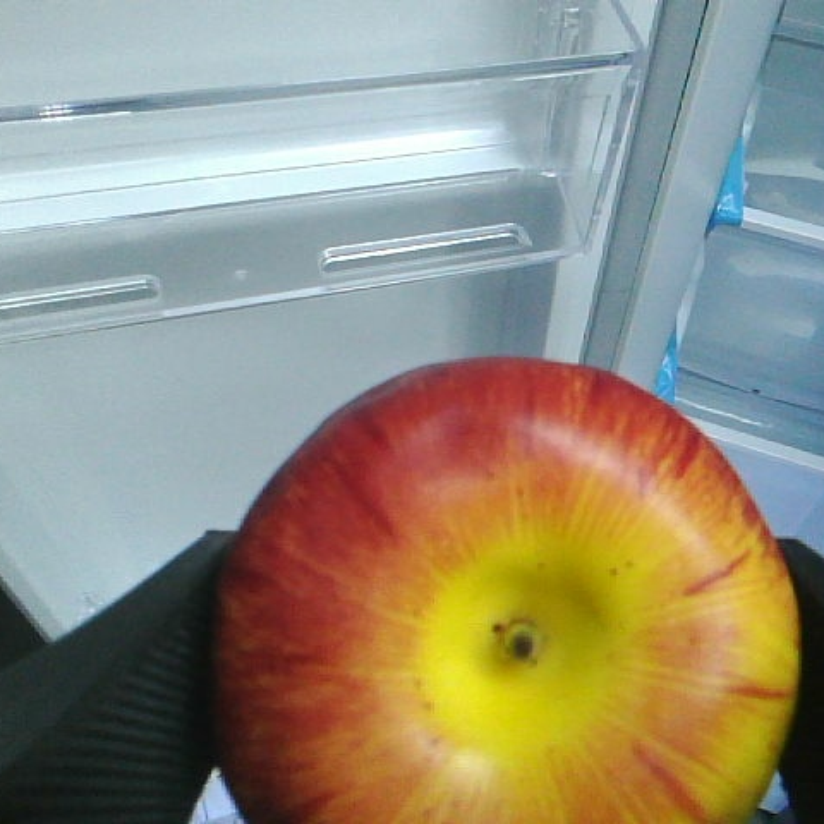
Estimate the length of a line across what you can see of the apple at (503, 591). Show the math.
Physical size ≈ 6.5 cm
Opposite edges: (222, 591), (792, 591)
Apparent size = 792 - 222 = 570 px
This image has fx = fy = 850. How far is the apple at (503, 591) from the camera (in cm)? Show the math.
Distance from the camera = focal length * physical size / apparent size = 850 * 6.5 / 570 = 9.7 cm
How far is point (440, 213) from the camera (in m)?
0.33
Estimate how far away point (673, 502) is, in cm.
9.6
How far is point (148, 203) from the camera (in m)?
0.32
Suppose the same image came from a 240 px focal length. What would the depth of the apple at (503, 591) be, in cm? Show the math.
Distance from the camera = focal length * physical size / apparent size = 240 * 6.5 / 570 = 2.7 cm
